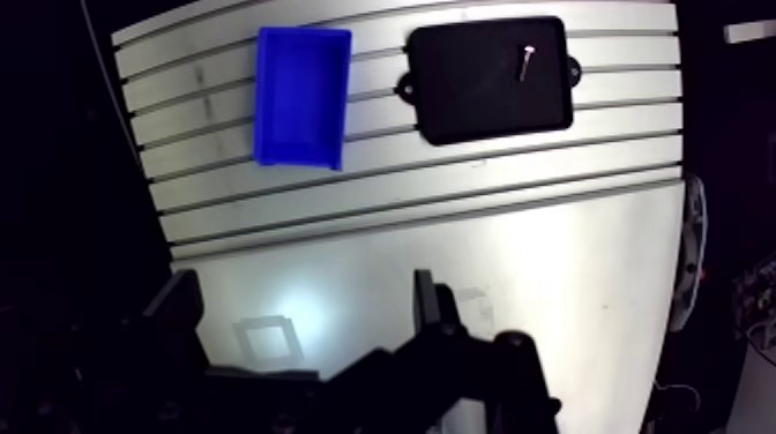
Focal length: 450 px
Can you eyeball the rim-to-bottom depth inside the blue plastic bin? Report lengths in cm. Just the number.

7.0

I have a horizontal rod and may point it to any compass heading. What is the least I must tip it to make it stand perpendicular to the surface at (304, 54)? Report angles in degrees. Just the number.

86

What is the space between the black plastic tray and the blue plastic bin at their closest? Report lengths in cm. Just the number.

6.7

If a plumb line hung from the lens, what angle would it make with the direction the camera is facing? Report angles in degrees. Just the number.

19

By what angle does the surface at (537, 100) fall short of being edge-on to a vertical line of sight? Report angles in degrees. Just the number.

89

